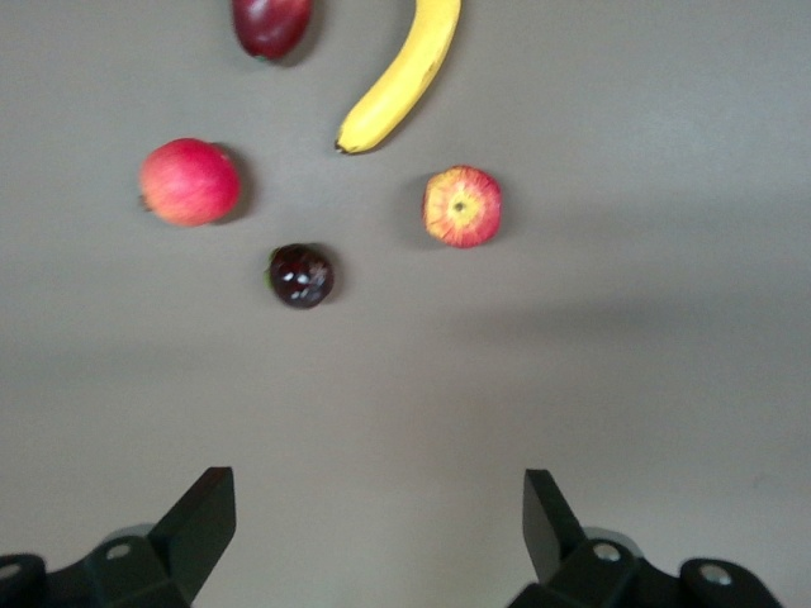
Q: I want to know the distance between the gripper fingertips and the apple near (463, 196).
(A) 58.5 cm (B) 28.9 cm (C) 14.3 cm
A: (B) 28.9 cm
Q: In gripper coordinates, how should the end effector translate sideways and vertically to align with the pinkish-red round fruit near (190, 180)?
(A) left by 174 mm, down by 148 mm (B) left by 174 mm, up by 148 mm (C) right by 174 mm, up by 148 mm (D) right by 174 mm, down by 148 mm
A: (B) left by 174 mm, up by 148 mm
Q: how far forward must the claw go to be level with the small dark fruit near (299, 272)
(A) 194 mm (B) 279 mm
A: (B) 279 mm
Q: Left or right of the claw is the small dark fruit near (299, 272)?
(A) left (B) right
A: (A) left
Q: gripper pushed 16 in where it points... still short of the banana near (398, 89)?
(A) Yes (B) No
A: (B) No
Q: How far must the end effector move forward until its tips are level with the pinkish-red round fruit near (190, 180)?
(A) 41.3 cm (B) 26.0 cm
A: (B) 26.0 cm
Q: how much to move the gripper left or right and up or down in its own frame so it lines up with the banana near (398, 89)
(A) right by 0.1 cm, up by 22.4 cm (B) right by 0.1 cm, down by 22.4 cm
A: (A) right by 0.1 cm, up by 22.4 cm
